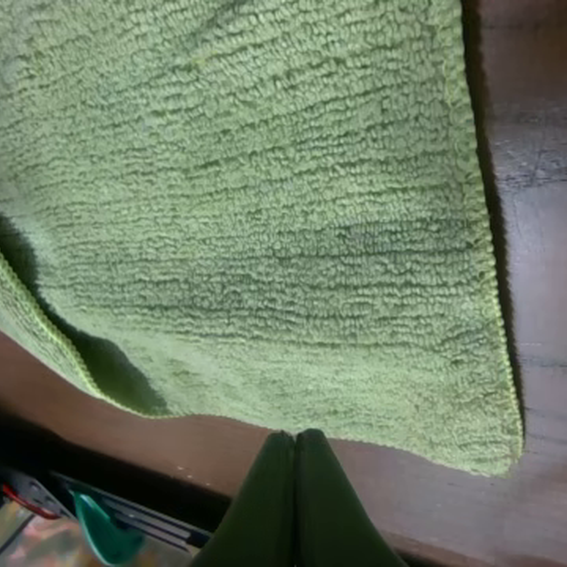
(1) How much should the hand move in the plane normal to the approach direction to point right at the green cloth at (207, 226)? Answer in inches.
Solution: Shift 0.9in left and 1.0in up.
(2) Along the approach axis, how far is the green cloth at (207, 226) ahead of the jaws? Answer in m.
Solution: 0.062m forward.
